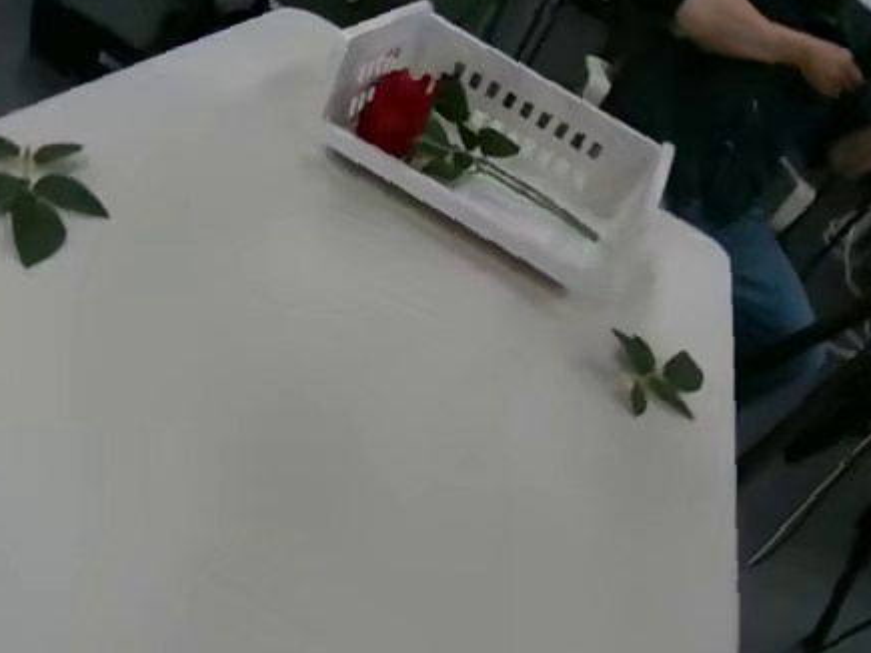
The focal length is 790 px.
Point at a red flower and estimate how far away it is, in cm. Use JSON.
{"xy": [395, 111], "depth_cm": 81.6}
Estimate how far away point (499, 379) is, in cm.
68.8
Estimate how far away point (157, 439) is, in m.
0.499
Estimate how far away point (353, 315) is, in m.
0.667
